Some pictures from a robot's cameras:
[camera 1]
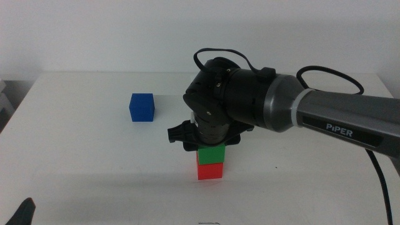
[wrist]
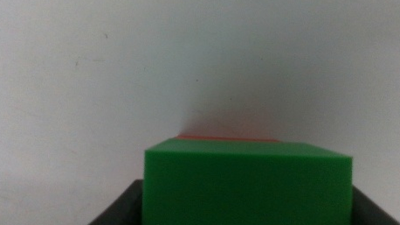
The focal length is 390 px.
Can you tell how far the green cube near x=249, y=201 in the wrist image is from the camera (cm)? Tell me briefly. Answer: Maybe 10.2 centimetres.
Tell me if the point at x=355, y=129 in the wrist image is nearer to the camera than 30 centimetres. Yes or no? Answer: Yes
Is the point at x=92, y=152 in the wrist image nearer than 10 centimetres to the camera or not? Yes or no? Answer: No
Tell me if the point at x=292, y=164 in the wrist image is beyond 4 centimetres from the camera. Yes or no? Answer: Yes
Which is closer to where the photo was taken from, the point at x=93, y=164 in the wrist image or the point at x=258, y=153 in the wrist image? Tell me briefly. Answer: Looks like the point at x=258, y=153 in the wrist image.
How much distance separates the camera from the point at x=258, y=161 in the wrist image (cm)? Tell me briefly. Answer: I'd estimate 10.5 centimetres.
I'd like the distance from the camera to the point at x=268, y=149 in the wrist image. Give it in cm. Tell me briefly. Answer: Looks like 12.3 centimetres.
